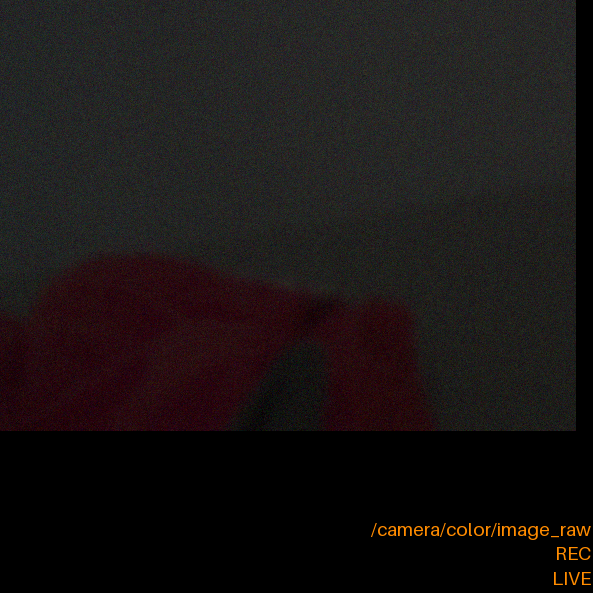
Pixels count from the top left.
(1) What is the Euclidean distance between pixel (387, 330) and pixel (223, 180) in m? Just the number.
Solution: 0.421
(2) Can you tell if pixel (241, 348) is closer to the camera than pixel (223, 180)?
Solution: Yes
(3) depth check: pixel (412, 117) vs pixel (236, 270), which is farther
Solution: pixel (412, 117)
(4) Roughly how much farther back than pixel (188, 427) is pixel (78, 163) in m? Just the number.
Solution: 0.476
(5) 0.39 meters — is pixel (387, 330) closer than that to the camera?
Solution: Yes
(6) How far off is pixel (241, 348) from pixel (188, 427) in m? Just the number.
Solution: 0.024
